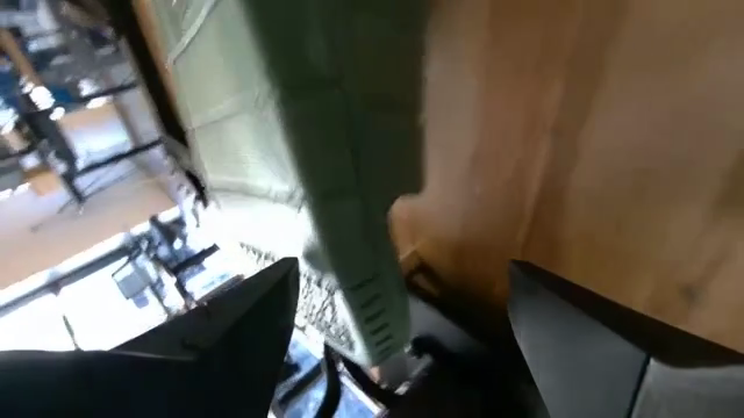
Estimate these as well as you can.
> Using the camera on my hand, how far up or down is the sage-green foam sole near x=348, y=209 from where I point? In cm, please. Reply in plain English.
Move 2.2 cm up.
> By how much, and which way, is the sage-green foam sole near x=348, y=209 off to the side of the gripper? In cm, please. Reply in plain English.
About 1.7 cm to the left, I think.
